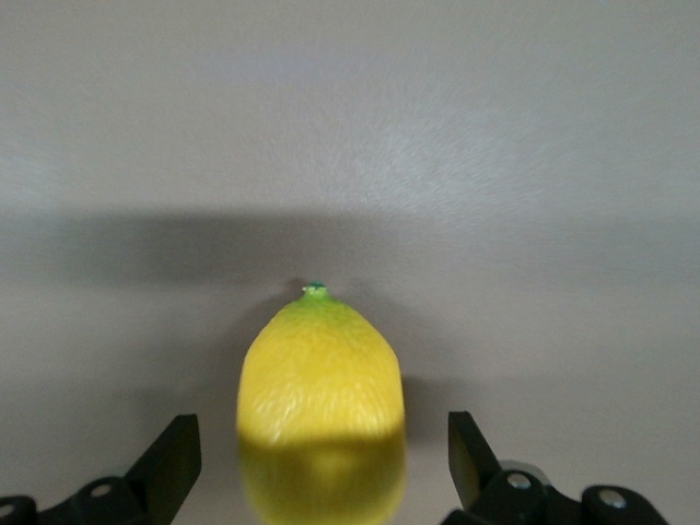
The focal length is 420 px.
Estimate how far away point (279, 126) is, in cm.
16.4
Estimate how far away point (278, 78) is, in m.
0.16
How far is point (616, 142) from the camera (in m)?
0.17
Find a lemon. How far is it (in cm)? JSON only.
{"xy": [319, 415], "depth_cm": 12.3}
